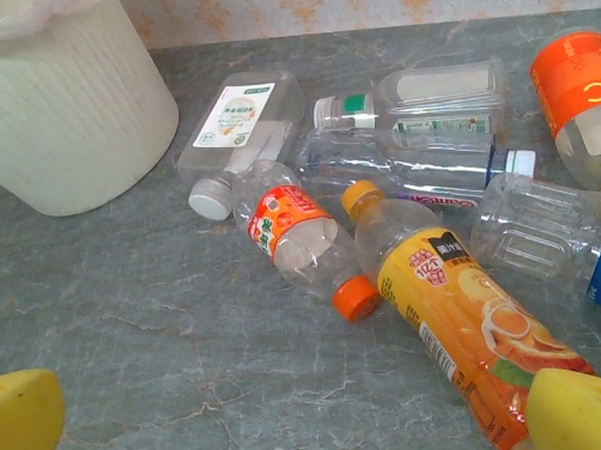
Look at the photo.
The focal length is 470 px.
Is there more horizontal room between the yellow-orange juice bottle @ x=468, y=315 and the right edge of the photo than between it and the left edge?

no

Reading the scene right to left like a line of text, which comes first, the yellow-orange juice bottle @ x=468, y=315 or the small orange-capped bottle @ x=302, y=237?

the yellow-orange juice bottle

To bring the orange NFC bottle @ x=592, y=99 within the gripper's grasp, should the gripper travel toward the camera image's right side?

yes

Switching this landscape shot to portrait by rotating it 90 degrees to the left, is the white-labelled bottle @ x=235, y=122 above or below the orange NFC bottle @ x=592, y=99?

below

